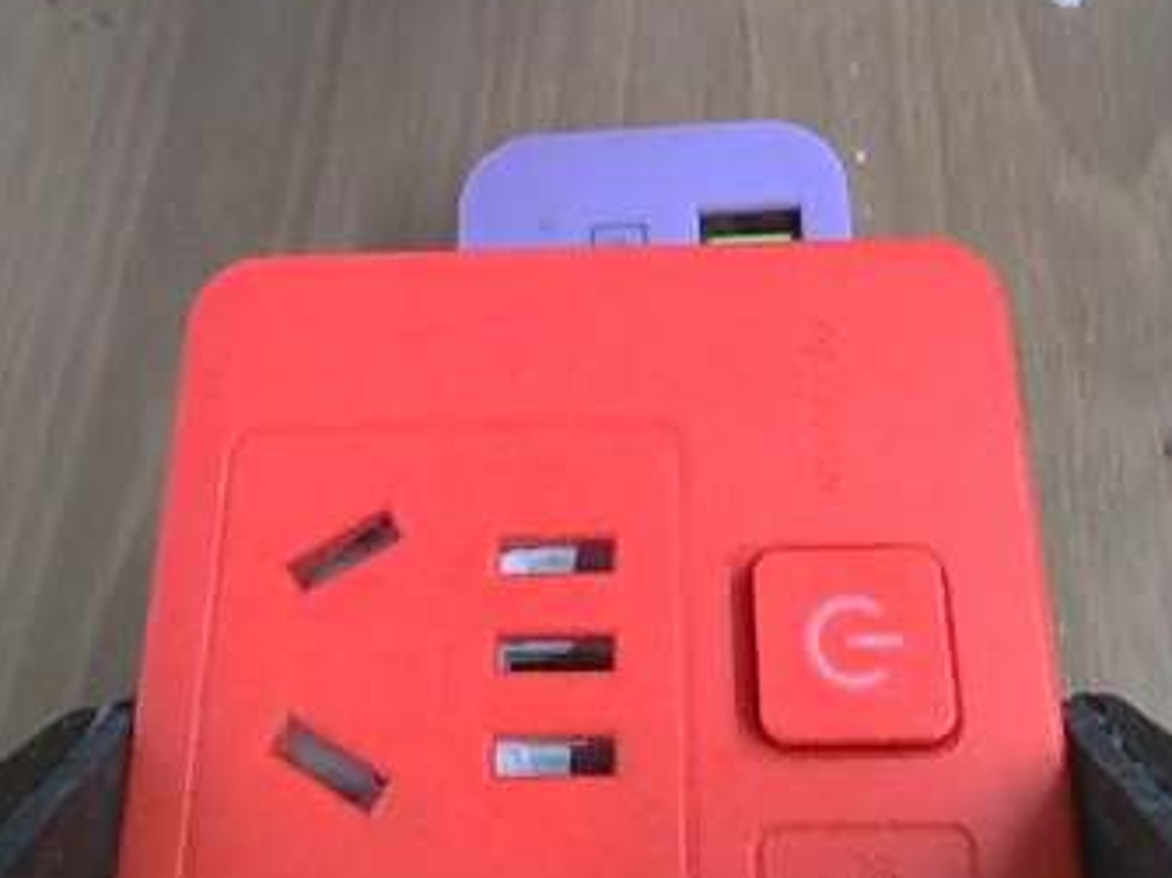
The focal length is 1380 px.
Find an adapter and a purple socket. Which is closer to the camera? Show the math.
Adapter: pixel (599, 774), depth ≈ 8.5 cm
Purple socket: pixel (676, 183), depth ≈ 17.1 cm
Compare the depths: 8.5 < 17.1
Closer: adapter
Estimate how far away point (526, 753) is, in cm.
8.5
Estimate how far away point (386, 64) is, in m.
0.222
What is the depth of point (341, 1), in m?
0.229
